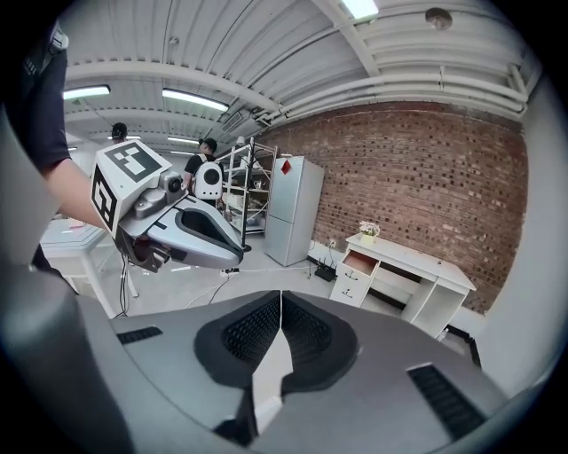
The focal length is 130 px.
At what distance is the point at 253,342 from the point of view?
2.69 inches

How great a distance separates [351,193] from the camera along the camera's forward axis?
173.8cm

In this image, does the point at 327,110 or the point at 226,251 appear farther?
the point at 327,110

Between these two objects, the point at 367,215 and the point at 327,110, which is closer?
the point at 367,215

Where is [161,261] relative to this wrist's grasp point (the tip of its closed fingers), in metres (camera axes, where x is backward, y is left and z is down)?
(-0.002, 0.118, -0.016)

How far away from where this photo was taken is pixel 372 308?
1269 mm

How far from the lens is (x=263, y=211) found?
3.17m

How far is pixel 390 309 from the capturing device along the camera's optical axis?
122.7 cm

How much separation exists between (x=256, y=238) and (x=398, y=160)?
278.0cm

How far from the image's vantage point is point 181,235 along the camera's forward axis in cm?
12.0

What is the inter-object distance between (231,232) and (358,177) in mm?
1953

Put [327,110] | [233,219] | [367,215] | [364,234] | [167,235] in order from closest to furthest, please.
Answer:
[167,235] → [364,234] → [367,215] → [327,110] → [233,219]

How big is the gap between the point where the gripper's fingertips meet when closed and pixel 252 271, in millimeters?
1769

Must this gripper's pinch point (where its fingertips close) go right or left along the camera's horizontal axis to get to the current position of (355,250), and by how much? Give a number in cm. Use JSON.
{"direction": "right", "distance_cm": 70.4}

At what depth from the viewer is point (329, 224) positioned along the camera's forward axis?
6.630 feet

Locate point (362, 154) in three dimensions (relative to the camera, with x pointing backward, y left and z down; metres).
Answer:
(-1.546, -1.086, -0.960)

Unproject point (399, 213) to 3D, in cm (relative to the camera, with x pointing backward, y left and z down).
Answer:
(-128.4, -137.9, -14.2)

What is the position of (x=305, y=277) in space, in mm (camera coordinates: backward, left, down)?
(-1799, -325, 728)

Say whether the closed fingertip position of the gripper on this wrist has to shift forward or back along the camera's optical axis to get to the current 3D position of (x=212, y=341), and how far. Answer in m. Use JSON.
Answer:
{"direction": "back", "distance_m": 0.067}

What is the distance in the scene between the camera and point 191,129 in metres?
3.83

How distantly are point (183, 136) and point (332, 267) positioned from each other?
6978 mm

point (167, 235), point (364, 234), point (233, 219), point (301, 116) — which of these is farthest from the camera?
point (233, 219)

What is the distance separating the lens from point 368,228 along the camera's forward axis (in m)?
1.11

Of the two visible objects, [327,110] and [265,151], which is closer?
[327,110]

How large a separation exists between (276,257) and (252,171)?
6.557 ft

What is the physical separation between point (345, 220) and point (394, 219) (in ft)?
2.14

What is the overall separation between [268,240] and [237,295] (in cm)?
104.3
